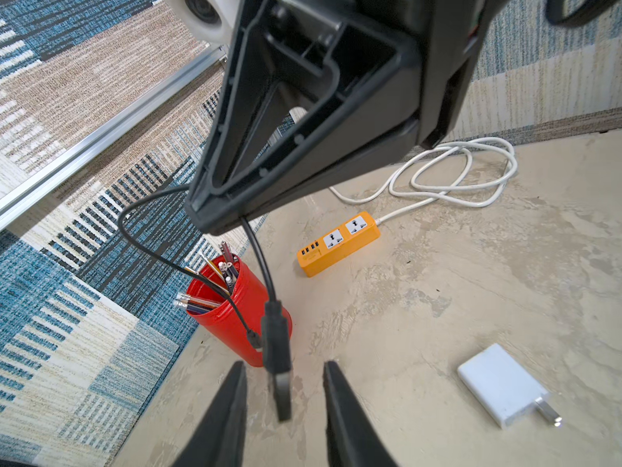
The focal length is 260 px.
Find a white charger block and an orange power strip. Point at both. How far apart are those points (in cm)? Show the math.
White charger block: pixel (500, 383), depth ~ 25.2 cm
Orange power strip: pixel (358, 230), depth ~ 48.2 cm
Gap in the image plane ~ 15.4 cm
Depth gap = 48.2 - 25.2 = 23.0 cm
Total distance = sqrt(gap in the image plane**2 + depth gap**2) = sqrt(15.4**2 + 23.0**2) = 27.7 cm
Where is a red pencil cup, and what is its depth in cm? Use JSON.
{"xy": [221, 322], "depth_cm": 35.8}
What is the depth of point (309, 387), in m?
0.367
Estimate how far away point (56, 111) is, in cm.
43.3
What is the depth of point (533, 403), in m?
0.238
